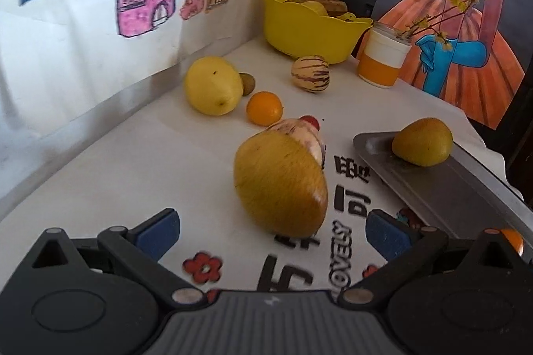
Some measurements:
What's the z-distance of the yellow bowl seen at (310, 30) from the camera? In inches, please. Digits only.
17.0
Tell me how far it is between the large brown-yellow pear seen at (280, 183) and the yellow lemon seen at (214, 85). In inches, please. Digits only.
5.2
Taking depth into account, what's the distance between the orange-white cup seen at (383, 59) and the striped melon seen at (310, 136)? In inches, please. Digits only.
13.4
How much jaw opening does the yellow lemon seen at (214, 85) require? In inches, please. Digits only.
2.3
